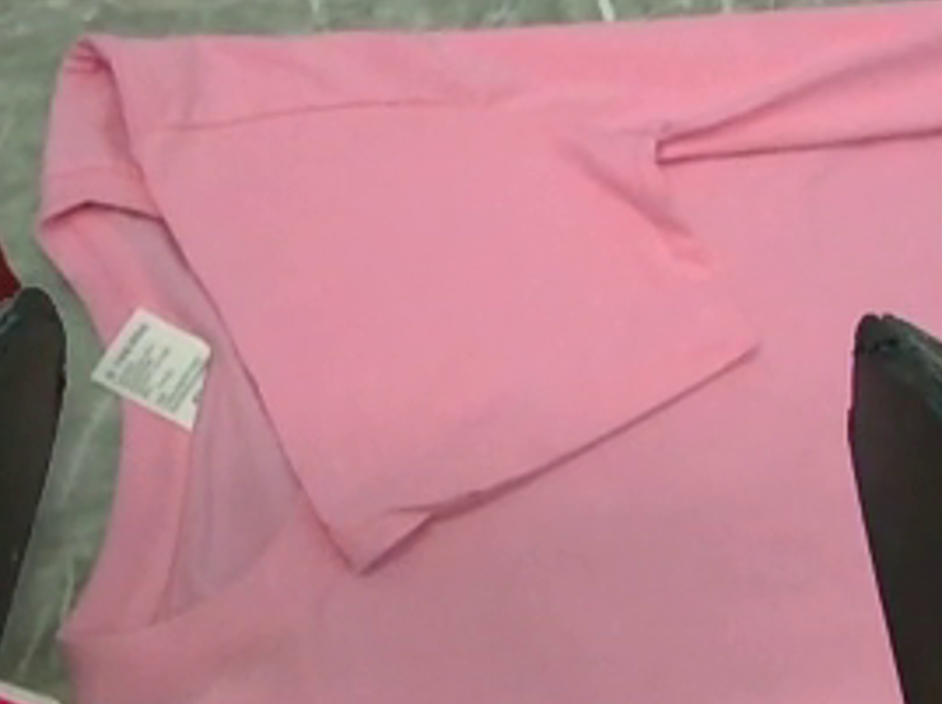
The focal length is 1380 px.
will need to grip the small white tag, how wide is it
Answer in metres. No need to be exact. 0.04
Guess how far the pink cloth at (478, 649) is from the lens. Answer in metres. No need to be exact. 0.45
camera to the small white tag distance pls
Answer in metres. No need to be exact. 0.48
What's the as-the-crow-flies distance from the small white tag at (155, 362) to the pink cloth at (478, 649) in metres? No need to be exact. 0.15
